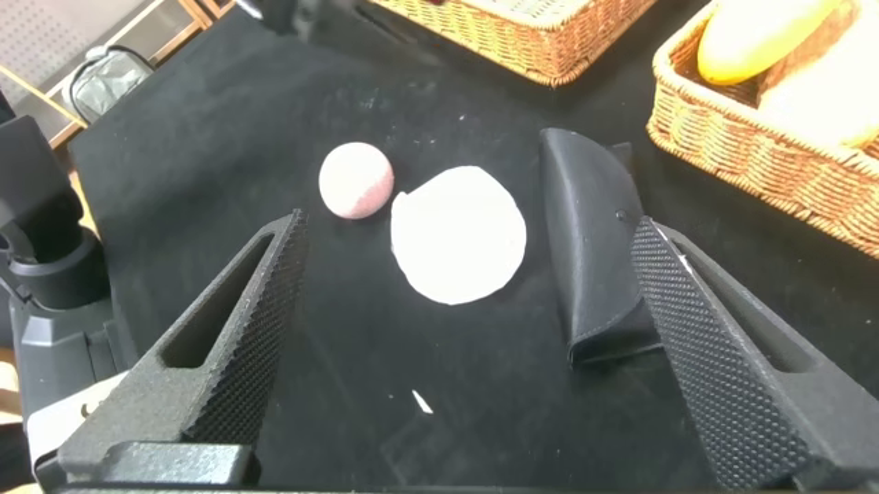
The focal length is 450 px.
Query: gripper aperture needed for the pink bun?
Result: 6.6 cm
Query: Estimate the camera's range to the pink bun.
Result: 38.6 cm
